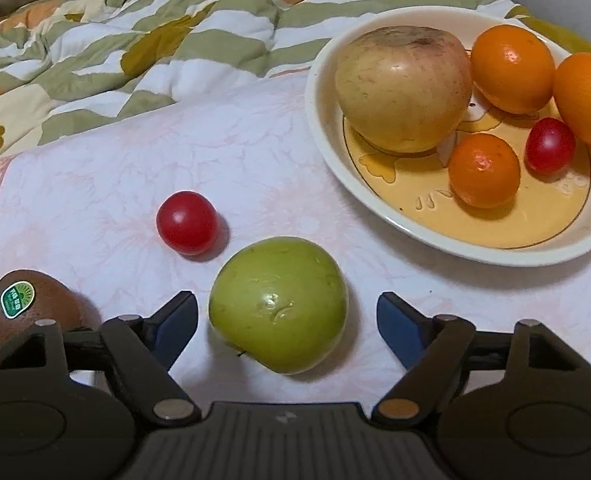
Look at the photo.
Question: please estimate depth for the surface at (287, 352)
A. 14.2 in B. 4.7 in C. 8.2 in D. 2.7 in
Answer: B

Question: Need depth of the apple at pixel (403, 87) from the camera.
A. 3.4 in B. 6.1 in C. 19.4 in D. 10.9 in
Answer: B

Question: How far does the camera sit from the green fruit at pixel (280, 308)?
A. 11.5 in B. 4.7 in C. 18.1 in D. 7.3 in
Answer: B

Question: From where this photo was taken, how far away is the surface at (74, 326)?
A. 2.0 in B. 6.3 in C. 1.1 in D. 3.6 in
Answer: B

Question: Of the surface at (68, 77) and the cream bowl at pixel (321, 118), which is a longer way from the camera?
A. the cream bowl at pixel (321, 118) B. the surface at (68, 77)
Answer: B

Question: Looking at this photo, what's the depth of the red cherry tomato at pixel (187, 223)?
A. 12.0 in B. 7.1 in
Answer: B

Question: Depth reading at the surface at (405, 175)?
A. 5.0 in B. 7.8 in C. 3.3 in
Answer: B

